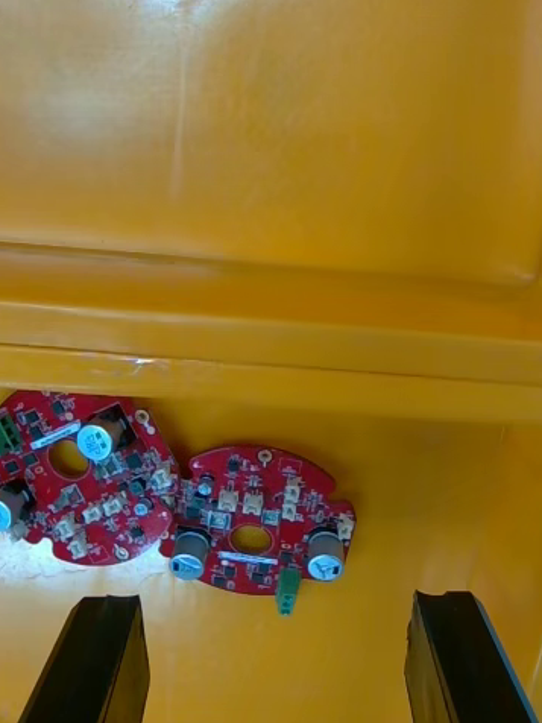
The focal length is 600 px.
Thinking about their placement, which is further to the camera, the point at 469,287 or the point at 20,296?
the point at 469,287

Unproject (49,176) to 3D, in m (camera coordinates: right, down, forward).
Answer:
(-0.088, -0.074, 0.235)

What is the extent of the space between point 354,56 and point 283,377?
12.7 centimetres

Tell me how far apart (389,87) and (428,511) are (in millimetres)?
192

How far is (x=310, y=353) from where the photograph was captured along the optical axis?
19.2 centimetres

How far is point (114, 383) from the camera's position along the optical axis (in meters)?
0.196

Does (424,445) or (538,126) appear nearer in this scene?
(538,126)

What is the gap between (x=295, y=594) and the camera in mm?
289

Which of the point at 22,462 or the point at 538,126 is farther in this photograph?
the point at 22,462

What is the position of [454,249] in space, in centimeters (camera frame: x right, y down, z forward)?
(7.7, -4.7, 24.5)

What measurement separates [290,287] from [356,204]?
4.7 centimetres

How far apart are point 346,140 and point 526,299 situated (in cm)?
9.6

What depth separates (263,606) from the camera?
0.309m

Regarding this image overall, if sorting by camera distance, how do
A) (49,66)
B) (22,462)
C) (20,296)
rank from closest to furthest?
(20,296) < (49,66) < (22,462)

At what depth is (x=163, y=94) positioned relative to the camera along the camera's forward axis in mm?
224

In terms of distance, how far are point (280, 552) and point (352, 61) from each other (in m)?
0.217

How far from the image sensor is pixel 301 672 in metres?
0.325

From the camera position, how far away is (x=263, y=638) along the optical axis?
31.7cm

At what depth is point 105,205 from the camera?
23.9 centimetres

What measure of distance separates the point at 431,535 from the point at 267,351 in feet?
0.514

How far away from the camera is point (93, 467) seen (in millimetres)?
267

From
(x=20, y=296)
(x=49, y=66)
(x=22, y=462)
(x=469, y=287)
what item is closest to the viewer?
(x=20, y=296)

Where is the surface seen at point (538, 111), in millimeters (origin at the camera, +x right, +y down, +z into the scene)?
(105, -98, 227)
